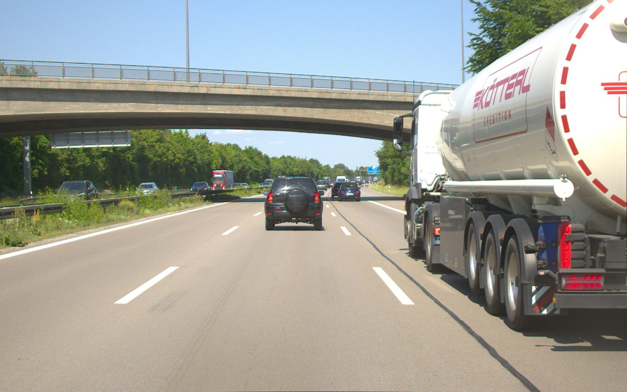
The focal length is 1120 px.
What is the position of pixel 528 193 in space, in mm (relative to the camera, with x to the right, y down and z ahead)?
(2185, 12, 11243)

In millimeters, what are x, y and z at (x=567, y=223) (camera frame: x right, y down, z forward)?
(2482, 301, 10859)

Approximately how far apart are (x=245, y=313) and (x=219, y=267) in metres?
6.72

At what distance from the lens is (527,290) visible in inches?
436

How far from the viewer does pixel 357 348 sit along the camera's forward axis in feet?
34.0

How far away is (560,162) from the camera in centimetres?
1044

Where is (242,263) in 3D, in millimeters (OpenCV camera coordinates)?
(-1266, 1297, 20590)

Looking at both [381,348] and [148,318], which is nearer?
[381,348]

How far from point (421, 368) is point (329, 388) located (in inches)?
46.5

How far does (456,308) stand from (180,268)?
7.09 m

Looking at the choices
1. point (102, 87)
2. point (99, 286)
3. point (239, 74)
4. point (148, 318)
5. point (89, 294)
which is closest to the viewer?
point (148, 318)

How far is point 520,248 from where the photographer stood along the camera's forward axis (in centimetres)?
1151

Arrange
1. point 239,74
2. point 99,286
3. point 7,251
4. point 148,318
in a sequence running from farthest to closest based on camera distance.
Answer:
point 239,74
point 7,251
point 99,286
point 148,318

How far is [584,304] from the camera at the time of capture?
9601 mm

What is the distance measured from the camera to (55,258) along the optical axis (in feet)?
71.7

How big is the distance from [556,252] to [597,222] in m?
0.44

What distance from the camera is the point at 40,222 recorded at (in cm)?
3318

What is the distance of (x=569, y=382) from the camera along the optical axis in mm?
8614

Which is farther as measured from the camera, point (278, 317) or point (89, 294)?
point (89, 294)

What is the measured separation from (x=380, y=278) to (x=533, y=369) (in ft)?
27.9

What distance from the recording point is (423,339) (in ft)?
35.7

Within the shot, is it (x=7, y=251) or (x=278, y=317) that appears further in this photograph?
(x=7, y=251)

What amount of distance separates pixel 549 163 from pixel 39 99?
61.3 m
